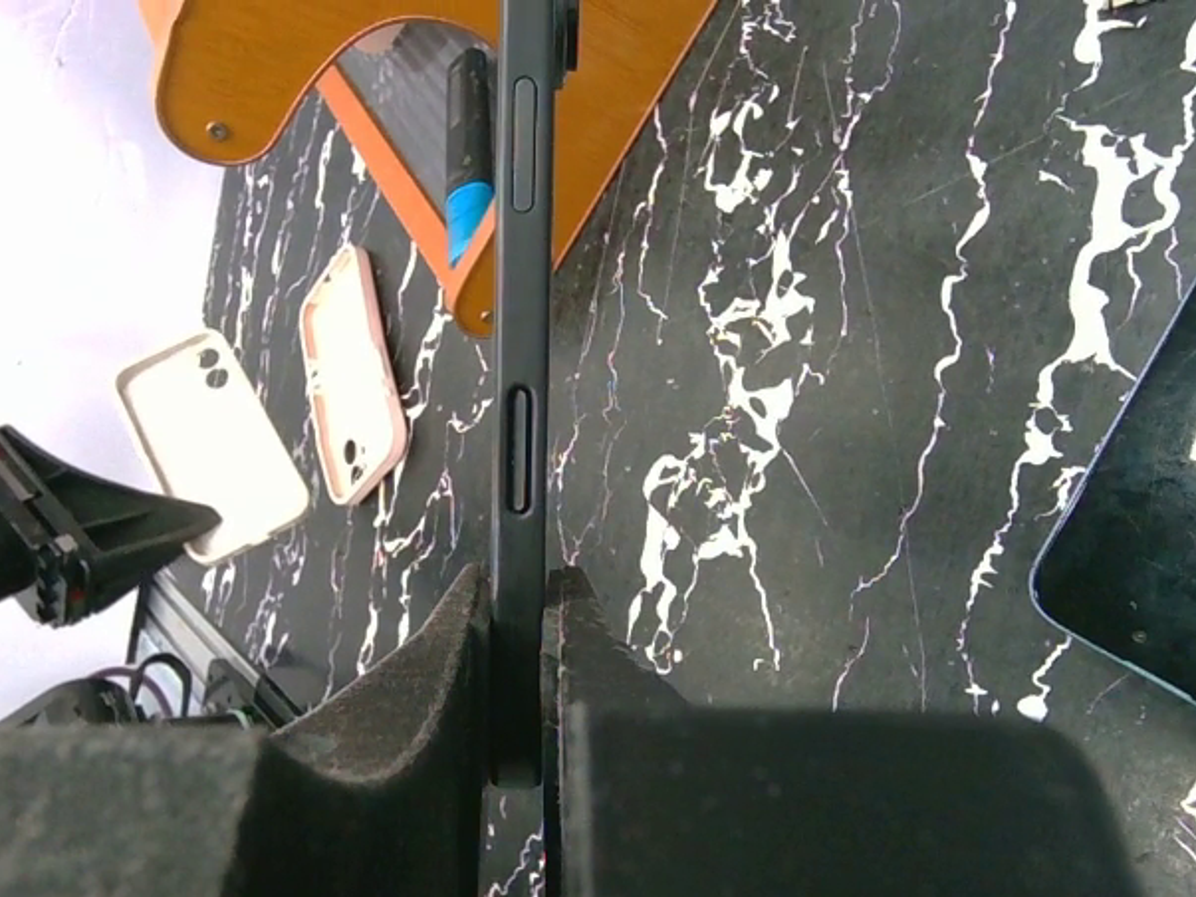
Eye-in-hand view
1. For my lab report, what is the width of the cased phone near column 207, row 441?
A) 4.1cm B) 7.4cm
B
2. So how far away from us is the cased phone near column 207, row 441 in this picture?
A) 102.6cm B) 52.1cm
B
